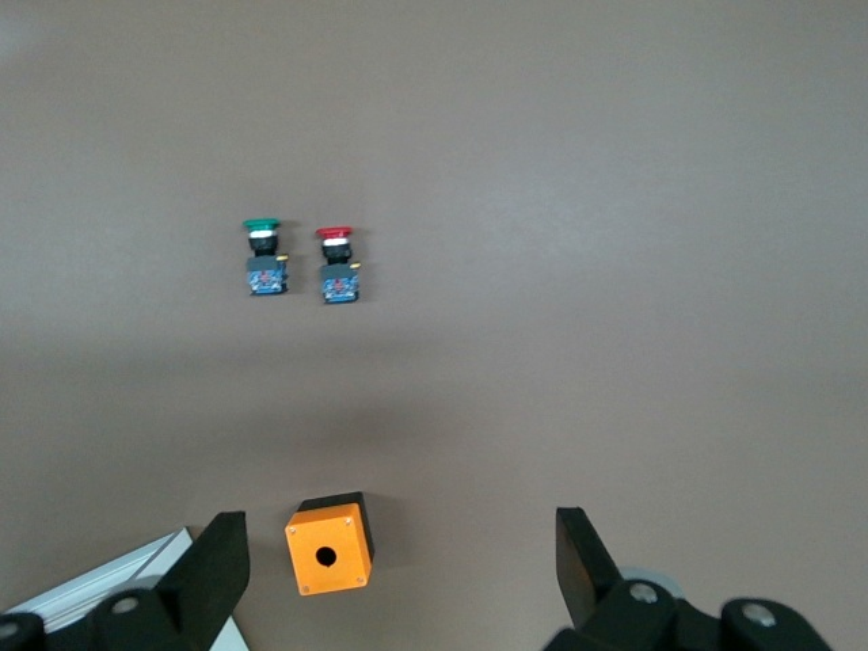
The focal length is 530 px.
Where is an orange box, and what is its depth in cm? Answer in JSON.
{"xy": [330, 541], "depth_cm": 54.1}
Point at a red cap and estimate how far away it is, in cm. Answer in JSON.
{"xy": [332, 231], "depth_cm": 53.4}
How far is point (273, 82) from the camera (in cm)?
55.0
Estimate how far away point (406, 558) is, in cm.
60.8
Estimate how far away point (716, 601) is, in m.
0.602
